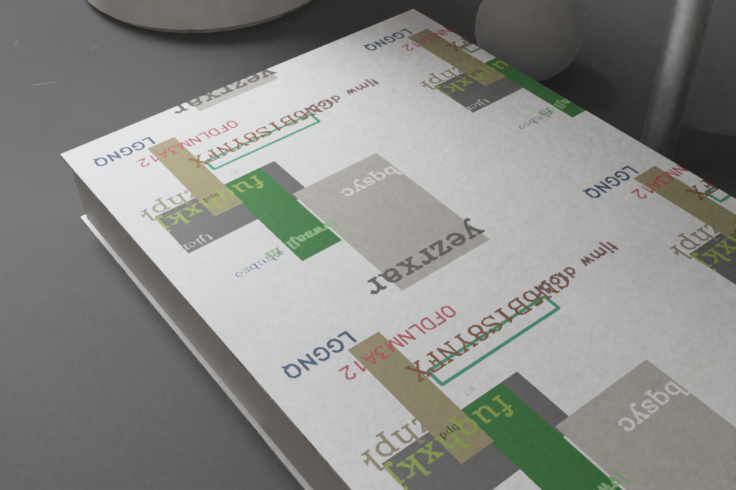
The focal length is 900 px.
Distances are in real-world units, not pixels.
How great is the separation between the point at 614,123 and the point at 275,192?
144mm

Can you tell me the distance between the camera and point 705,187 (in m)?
0.272

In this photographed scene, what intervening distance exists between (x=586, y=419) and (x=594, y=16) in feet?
0.803

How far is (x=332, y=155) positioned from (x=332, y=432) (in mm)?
106

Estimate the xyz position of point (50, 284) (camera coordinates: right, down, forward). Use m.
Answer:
(-0.101, 0.013, 0.288)

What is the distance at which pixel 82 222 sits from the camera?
1.017ft

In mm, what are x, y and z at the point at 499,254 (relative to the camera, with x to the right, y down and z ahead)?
(37, 3, 253)

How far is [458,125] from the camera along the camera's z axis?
0.979 ft

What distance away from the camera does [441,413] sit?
21.4cm

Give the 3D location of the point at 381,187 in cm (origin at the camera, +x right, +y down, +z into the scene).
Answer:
(0.4, -1.7, 27.6)

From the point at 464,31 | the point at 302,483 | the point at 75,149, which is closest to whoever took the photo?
the point at 302,483

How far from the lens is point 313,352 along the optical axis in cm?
22.9

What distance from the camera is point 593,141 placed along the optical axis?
0.291m

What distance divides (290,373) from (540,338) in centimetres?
6.4

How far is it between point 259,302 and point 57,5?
0.250 metres

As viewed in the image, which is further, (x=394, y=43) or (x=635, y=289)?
(x=394, y=43)

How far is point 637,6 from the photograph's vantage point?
41.0 centimetres

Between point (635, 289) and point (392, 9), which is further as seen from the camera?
point (392, 9)

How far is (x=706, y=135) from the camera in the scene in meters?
0.312

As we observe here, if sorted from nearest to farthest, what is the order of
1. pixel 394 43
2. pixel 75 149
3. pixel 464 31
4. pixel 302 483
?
pixel 302 483 < pixel 75 149 < pixel 394 43 < pixel 464 31

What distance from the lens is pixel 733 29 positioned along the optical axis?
0.360m

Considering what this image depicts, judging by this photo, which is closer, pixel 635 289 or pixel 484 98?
pixel 635 289

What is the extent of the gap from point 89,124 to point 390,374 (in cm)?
19.0
